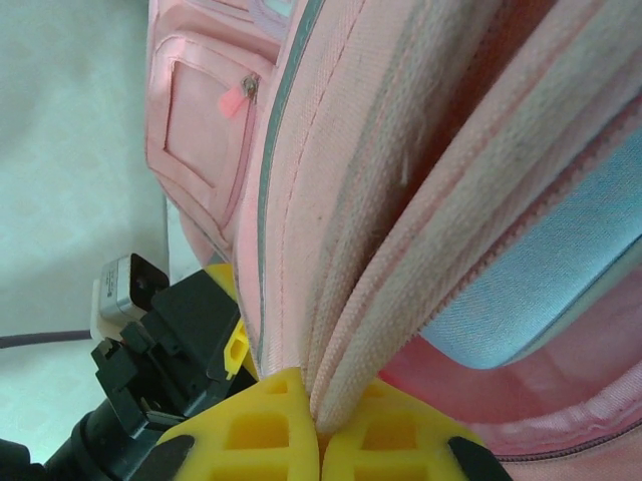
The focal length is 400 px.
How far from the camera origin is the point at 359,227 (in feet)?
0.218

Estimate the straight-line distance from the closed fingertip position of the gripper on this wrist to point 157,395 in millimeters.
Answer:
130

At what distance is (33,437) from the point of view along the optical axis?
1.620ft

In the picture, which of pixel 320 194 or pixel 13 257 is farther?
pixel 13 257

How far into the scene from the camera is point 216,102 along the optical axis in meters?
0.255

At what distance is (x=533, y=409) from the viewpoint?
0.549 ft

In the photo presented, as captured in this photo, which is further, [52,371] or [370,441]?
[52,371]

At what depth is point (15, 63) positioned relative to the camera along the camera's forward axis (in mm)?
488

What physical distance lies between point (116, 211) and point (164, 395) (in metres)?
0.450

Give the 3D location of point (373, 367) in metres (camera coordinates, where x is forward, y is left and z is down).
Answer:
(0.064, -0.009, 0.020)

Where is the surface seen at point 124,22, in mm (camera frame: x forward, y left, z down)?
(577, 290, -327)

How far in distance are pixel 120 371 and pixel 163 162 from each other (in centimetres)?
17.4

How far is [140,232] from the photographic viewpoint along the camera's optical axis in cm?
58.9

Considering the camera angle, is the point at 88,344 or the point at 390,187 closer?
the point at 390,187

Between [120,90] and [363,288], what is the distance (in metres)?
0.635

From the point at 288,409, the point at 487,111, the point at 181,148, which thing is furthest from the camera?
the point at 181,148

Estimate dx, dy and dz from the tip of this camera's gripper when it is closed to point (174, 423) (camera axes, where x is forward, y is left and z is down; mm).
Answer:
(88, 68, 47)

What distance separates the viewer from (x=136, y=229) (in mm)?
586

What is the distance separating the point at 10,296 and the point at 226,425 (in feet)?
1.810

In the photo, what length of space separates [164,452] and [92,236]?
1.864 feet

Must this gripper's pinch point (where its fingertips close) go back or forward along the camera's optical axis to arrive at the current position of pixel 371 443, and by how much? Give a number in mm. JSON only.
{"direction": "back", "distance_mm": 25}

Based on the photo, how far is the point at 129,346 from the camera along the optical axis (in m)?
0.206

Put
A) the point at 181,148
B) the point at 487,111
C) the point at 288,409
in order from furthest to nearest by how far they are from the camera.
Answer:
the point at 181,148
the point at 288,409
the point at 487,111

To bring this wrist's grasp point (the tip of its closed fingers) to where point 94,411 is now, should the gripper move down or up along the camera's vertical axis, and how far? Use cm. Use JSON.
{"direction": "down", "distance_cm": 5.5}

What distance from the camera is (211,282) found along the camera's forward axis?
20.9 centimetres

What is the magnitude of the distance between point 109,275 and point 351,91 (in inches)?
9.50

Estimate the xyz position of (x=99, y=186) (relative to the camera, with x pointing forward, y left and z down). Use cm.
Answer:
(55.1, 31.1, -8.0)
